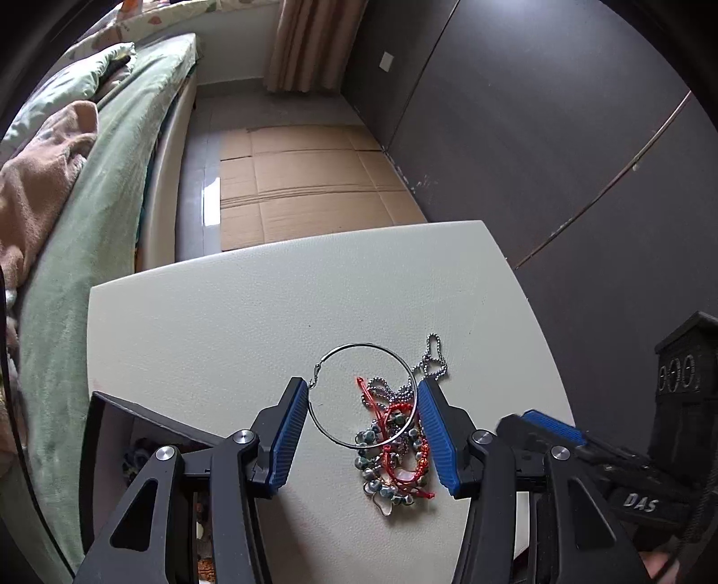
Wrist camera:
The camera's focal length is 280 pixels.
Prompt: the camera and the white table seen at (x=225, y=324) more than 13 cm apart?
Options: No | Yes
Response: Yes

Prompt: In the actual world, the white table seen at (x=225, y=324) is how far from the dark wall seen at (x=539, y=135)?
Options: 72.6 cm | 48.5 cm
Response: 72.6 cm

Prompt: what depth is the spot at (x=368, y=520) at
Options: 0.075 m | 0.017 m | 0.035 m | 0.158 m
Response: 0.158 m

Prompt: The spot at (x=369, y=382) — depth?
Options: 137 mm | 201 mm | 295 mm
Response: 201 mm

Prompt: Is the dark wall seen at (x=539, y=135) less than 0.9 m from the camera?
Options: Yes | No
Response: Yes

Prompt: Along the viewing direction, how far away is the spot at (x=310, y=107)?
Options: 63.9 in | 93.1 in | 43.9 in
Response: 43.9 in

